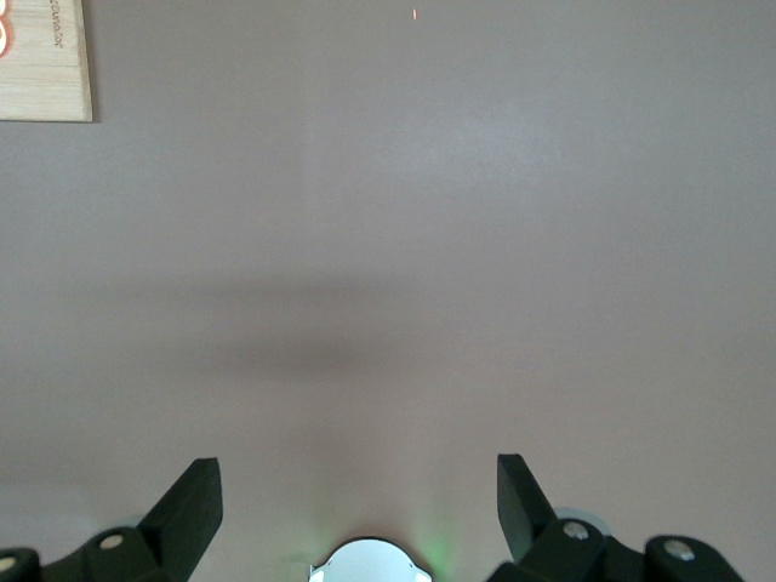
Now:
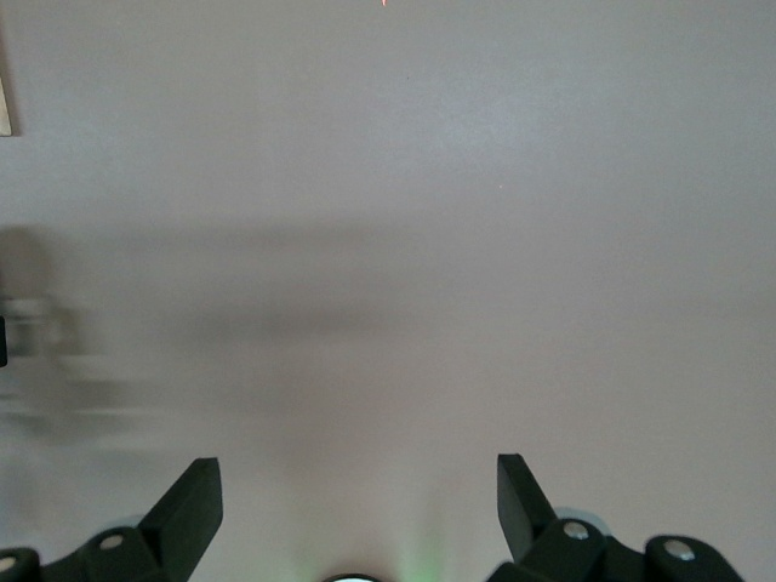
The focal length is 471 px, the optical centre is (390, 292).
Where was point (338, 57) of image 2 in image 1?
[375, 62]
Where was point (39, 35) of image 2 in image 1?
[125, 39]
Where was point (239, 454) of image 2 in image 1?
[270, 416]
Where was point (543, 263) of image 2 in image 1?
[549, 244]
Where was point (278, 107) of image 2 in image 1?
[322, 102]
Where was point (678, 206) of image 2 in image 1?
[667, 196]
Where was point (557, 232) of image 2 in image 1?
[561, 216]
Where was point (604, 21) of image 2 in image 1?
[600, 36]
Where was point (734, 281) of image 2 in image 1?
[718, 264]
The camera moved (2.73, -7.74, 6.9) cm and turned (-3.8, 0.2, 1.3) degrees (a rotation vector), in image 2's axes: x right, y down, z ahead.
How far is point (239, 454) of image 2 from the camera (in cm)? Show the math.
In image 1: (270, 416)
Lens distortion: small
Without the rotation = (270, 416) rotated by (3.8, -0.2, -1.3) degrees = (273, 386)
Disparity in y = 386 - 454 = -68 px
Pixels from centre = 386 - 292 = 94 px
Depth = (focal length * move down - pixels from centre * move ahead) / disparity = (471 * (-7.74) - 94 * 6.9) / (-68) = (-3645.54 - 648.6) / (-68) = -4294.14 / (-68) = 63.1 cm
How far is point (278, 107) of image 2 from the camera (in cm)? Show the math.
In image 1: (322, 102)
Lens distortion: small
Without the rotation = (322, 102) rotated by (3.8, -0.2, -1.3) degrees = (313, 66)
Disparity in y = 66 - 107 = -41 px
Pixels from centre = 66 - 292 = -226 px
Depth = (focal length * move down - pixels from centre * move ahead) / disparity = (471 * (-7.74) - (-226) * 6.9) / (-41) = (-3645.54 - (-1559.4)) / (-41) = -2086.14 / (-41) = 50.9 cm
